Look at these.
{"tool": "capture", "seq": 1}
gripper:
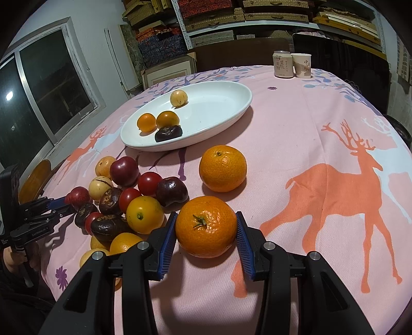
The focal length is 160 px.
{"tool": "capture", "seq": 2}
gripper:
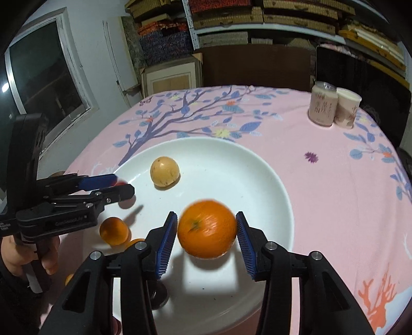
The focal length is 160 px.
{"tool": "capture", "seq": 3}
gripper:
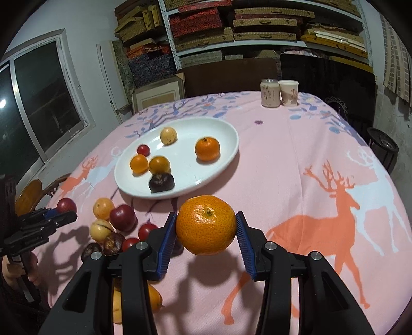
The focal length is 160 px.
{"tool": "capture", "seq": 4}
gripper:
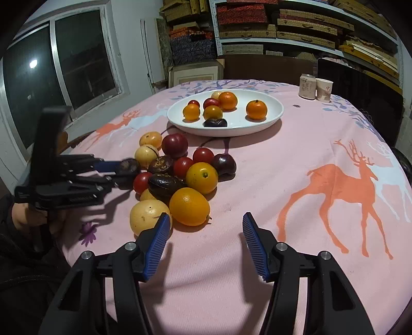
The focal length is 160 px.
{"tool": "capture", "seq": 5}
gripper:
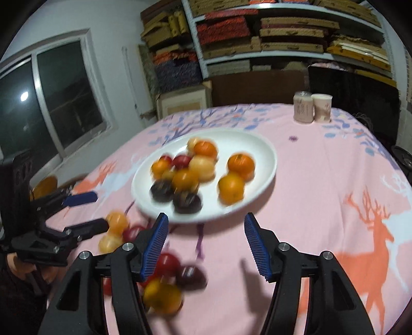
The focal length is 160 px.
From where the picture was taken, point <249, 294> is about 11.8 cm away.
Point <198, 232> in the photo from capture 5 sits 19.5 cm from the camera.
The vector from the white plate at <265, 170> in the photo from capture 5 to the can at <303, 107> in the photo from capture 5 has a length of 30.1 cm.
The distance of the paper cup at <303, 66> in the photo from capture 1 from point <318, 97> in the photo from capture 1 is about 19.3 cm.
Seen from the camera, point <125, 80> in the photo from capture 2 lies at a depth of 116.4 cm.
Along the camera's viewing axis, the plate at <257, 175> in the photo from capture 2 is 18.4 cm out.
